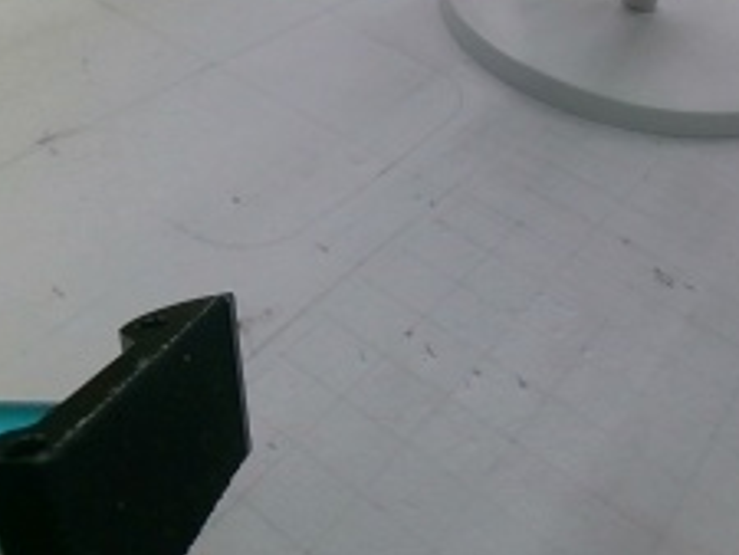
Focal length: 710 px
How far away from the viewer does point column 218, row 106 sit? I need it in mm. 306
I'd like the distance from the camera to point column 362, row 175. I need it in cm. 28.0
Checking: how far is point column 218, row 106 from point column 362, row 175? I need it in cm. 7.1
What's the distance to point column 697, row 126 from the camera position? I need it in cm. 29.9
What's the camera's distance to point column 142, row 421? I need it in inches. 3.0
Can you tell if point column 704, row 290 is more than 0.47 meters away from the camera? Nope
